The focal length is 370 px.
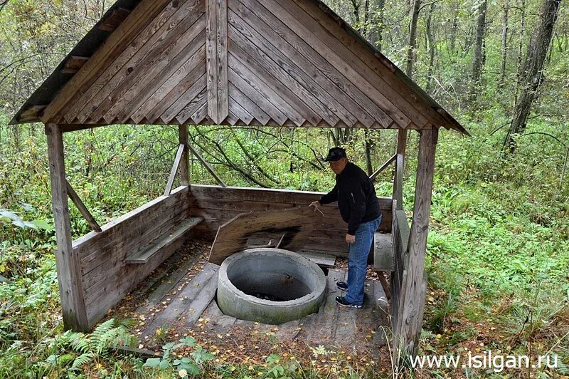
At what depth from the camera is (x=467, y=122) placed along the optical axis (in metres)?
12.5

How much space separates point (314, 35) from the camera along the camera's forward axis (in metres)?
3.46

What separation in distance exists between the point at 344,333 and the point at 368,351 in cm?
43

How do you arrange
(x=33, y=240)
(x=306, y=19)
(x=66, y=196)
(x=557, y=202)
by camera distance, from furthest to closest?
(x=557, y=202), (x=33, y=240), (x=66, y=196), (x=306, y=19)

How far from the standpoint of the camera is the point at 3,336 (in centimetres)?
427

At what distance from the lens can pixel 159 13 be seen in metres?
3.70

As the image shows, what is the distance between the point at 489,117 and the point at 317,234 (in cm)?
867

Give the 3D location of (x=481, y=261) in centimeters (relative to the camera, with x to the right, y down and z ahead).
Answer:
(343, 126, 649)

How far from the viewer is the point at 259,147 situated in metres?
10.4

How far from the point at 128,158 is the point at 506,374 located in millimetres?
8322

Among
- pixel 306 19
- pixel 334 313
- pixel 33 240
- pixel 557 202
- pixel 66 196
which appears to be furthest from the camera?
pixel 557 202

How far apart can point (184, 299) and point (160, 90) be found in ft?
10.3

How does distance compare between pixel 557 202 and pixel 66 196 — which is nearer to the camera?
pixel 66 196

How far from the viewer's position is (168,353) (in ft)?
13.0

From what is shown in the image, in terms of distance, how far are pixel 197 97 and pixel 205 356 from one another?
271cm

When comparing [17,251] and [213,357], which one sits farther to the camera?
[17,251]

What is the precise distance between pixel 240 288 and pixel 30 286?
118 inches

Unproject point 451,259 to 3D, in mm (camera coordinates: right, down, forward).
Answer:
(2977, 1245, 6617)

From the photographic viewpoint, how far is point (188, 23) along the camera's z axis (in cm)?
367

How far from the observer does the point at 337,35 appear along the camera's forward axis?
3.43 metres

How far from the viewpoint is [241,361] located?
4094 millimetres

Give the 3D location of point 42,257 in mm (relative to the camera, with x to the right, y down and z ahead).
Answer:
(-3961, 1111, 6090)

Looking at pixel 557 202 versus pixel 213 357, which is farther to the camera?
pixel 557 202
